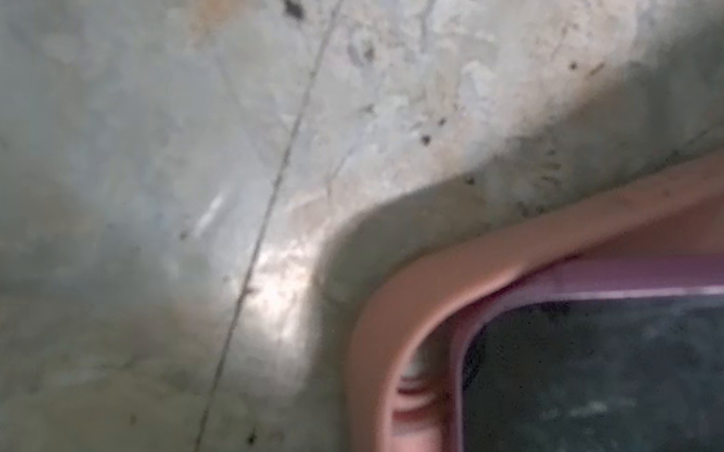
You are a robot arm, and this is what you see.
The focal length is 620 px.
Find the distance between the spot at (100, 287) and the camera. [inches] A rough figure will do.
3 inches
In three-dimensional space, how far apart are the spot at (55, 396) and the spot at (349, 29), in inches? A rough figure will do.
2 inches
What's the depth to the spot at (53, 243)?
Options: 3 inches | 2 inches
3 inches
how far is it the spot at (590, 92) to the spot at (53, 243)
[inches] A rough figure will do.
3 inches
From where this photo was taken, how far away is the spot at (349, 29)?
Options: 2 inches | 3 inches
3 inches
